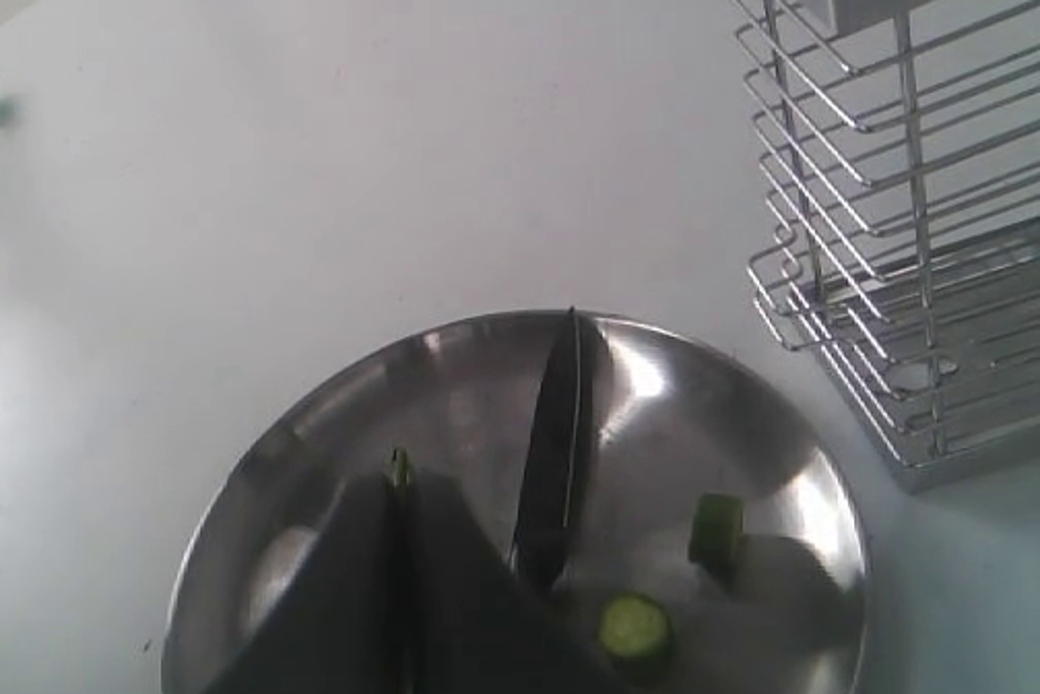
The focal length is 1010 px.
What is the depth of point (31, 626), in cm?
45.0
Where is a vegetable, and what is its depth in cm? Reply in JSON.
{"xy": [634, 622], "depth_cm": 34.5}
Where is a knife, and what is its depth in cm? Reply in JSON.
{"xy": [556, 471], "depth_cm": 40.3}
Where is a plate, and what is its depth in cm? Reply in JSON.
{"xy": [762, 684], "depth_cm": 33.0}
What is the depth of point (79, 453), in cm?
52.7
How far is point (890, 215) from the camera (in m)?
0.474
